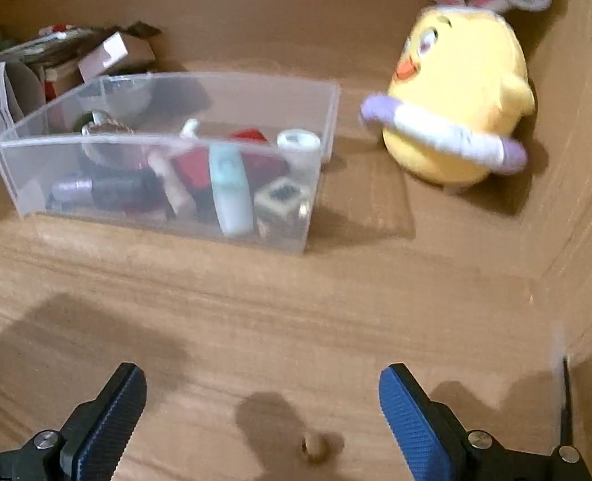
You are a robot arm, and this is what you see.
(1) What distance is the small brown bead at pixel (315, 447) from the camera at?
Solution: 12.7 centimeters.
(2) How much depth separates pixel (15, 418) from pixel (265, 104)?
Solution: 20.1 centimeters.
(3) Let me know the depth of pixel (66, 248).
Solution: 21.1 centimeters.
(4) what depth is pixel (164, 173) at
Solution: 19.6 centimeters.
